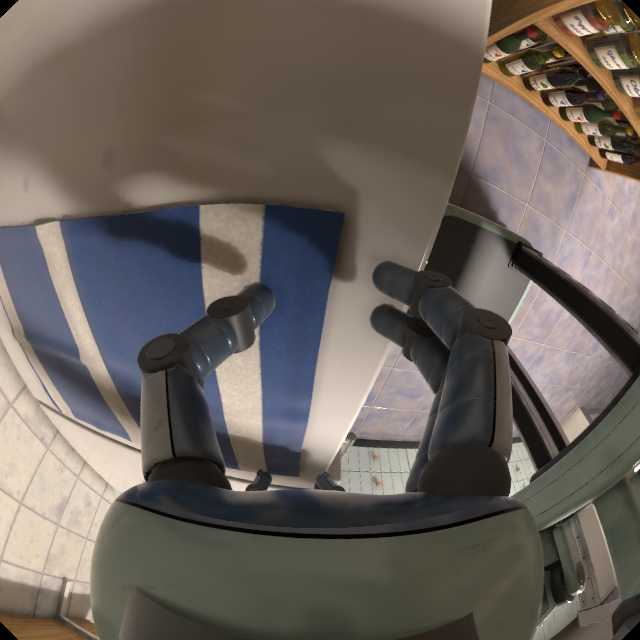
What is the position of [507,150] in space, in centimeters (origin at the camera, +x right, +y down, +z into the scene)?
(75.0, -67.8, 71.8)

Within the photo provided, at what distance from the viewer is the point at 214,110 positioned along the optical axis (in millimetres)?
96

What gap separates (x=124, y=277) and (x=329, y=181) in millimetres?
145

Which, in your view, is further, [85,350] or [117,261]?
[85,350]

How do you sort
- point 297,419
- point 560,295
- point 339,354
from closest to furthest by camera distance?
1. point 339,354
2. point 297,419
3. point 560,295

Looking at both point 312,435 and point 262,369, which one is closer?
point 262,369

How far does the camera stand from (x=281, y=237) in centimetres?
13.2

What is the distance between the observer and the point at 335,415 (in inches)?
8.61

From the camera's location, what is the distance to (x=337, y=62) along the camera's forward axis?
0.08 meters

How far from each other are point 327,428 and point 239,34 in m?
0.29

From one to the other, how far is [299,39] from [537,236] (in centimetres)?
134.3

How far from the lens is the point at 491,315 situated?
0.243ft

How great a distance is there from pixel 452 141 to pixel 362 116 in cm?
4.8

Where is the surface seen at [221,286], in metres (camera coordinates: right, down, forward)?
(-0.058, -0.020, 0.148)

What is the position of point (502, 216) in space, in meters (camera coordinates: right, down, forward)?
(0.772, -0.438, 0.877)

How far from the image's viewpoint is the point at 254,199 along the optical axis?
0.407ft

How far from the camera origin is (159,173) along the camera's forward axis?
0.369 feet

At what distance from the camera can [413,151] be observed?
0.354 feet

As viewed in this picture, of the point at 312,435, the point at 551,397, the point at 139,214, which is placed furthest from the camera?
the point at 551,397

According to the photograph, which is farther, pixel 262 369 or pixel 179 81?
pixel 262 369

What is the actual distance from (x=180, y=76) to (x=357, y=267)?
14.9cm

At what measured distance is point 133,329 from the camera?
0.17 meters

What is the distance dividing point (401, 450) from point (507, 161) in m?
1.79
